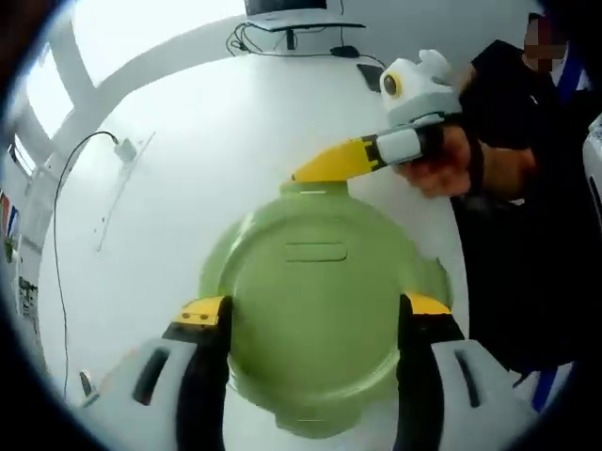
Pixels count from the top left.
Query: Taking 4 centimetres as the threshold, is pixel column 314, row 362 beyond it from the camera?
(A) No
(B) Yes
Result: B
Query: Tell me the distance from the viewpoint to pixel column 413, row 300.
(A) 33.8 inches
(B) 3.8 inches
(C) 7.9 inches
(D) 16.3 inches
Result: B
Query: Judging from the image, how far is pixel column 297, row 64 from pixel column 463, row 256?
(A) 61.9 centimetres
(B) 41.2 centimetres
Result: A
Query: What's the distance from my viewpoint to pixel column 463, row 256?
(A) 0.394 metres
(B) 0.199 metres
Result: B
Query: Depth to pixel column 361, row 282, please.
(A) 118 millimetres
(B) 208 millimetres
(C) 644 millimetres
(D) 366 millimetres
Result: A
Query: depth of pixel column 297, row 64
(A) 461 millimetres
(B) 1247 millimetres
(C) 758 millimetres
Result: A
